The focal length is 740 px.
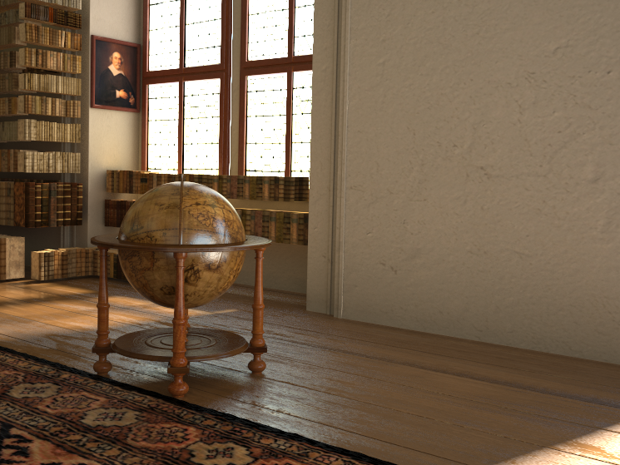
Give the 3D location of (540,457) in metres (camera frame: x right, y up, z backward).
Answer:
(1.21, -1.18, -3.94)

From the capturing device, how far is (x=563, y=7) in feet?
20.1

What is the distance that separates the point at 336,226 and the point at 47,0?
511 centimetres

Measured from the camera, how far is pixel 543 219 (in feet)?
20.7

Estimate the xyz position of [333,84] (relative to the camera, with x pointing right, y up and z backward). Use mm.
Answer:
(240, 1535, -7628)

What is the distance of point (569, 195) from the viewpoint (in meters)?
6.19

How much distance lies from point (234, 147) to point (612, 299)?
5.32 m

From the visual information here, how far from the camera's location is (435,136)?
6.88 meters

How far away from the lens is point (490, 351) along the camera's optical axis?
6.34 metres

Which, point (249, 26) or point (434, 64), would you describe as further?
point (249, 26)

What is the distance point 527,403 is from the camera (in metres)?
4.88

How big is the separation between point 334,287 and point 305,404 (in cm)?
311

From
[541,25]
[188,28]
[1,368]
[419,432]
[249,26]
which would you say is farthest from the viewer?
[188,28]

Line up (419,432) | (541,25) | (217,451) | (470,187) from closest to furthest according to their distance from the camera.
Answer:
(217,451), (419,432), (541,25), (470,187)

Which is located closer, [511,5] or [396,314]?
[511,5]

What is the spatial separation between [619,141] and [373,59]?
2458mm

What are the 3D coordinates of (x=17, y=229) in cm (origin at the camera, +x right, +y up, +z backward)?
(-446, 5, -1112)

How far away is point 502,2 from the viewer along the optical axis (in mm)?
6442

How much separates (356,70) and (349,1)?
0.70 metres

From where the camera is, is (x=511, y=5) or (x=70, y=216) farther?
(x=70, y=216)

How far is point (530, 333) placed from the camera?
6.44m

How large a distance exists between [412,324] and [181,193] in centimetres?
309

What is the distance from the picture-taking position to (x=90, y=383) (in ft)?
16.2
